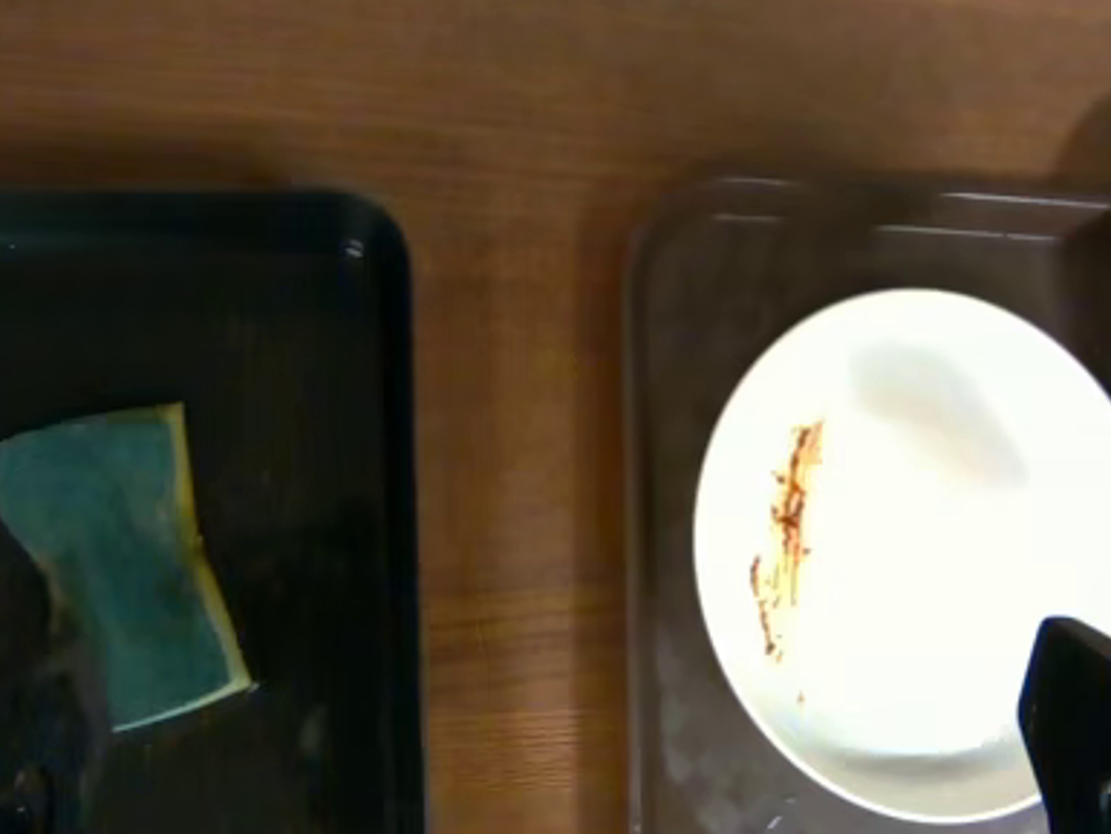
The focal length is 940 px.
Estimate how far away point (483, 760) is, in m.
0.312
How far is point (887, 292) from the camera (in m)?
0.350
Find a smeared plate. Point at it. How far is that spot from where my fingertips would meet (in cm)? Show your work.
Where the fingertips would meet: pixel (561, 677), depth ≈ 9.5 cm
Smeared plate: pixel (982, 512), depth ≈ 36.4 cm
Ahead = object depth − fingertip depth = 36.4 − 9.5 = 26.9 cm
Right of the fingertips ≈ 16.1 cm
Down from the fingertips ≈ 3.1 cm
Straight-line distance = √(ahead² + right² + down²) = √(26.9² + 16.1² + 3.1²) = 31.5 cm
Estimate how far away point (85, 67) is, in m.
0.334
